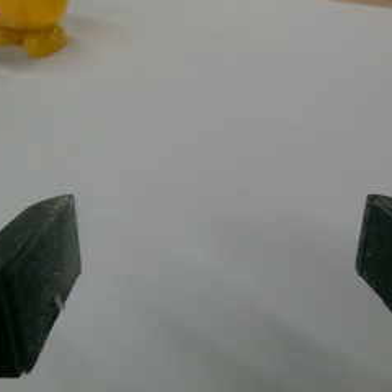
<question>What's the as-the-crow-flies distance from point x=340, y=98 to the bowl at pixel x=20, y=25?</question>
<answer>10.4 inches</answer>
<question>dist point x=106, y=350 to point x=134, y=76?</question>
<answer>8.1 inches</answer>
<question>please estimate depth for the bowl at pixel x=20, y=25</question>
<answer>11.7 inches</answer>
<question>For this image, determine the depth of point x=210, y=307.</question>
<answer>5.1 inches</answer>
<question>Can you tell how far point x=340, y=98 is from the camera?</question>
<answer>8.7 inches</answer>
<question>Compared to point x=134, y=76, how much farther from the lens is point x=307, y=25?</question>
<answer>1.7 inches</answer>
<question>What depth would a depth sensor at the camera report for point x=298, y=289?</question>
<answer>5.2 inches</answer>
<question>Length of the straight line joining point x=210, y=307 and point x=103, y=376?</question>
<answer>1.7 inches</answer>
